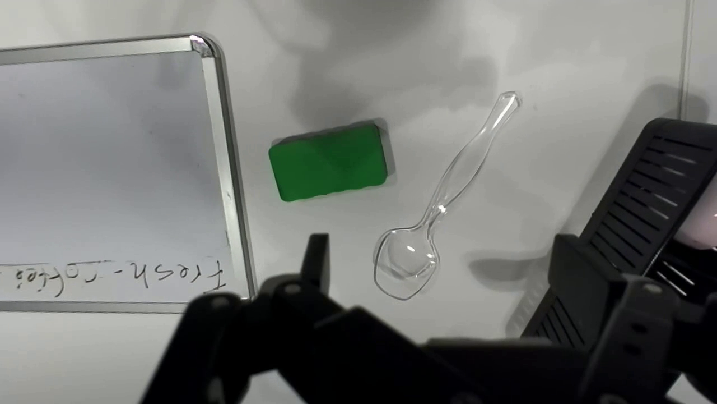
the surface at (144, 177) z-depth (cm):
41.7
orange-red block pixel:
not visible
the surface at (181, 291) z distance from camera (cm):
44.9
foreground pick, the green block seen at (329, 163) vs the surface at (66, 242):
green block seen at (329, 163)
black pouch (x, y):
no black pouch in this image
